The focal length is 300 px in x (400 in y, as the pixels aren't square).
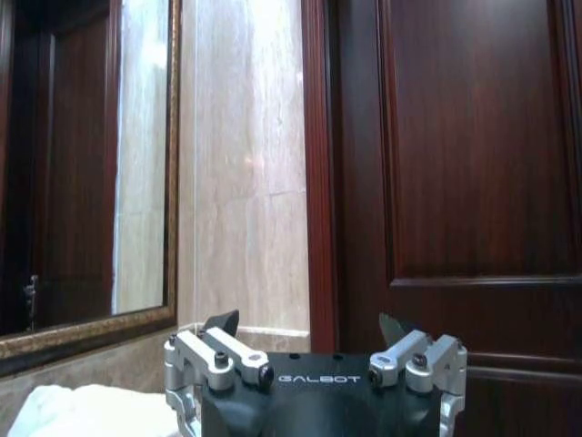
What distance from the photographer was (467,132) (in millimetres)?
769

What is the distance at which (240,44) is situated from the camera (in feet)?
3.109

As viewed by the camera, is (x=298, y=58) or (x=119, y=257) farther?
(x=119, y=257)

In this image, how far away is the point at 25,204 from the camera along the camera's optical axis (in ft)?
4.503

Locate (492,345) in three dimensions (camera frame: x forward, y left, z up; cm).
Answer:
(72.2, -48.1, -23.1)

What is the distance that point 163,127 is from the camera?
1004 mm

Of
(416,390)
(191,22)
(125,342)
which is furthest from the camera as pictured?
(191,22)

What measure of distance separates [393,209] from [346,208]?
12.9cm

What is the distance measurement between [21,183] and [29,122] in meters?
0.225

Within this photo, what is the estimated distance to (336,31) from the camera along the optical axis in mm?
889

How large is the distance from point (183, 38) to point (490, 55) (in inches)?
37.24

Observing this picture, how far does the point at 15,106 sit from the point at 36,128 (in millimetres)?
97

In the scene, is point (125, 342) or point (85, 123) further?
point (85, 123)

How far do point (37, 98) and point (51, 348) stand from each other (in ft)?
4.423

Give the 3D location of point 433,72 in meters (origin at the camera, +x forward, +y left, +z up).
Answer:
(0.810, -0.377, 0.300)

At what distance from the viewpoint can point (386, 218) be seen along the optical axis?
0.830 metres

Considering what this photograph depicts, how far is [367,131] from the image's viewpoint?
865 mm

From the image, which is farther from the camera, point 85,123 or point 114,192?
point 85,123

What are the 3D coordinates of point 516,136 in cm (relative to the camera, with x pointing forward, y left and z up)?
(72.8, -54.2, 15.3)

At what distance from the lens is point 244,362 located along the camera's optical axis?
128 mm

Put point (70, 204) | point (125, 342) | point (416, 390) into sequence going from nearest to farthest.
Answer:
1. point (416, 390)
2. point (125, 342)
3. point (70, 204)

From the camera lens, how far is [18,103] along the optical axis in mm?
1383

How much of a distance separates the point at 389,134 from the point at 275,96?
1.116ft
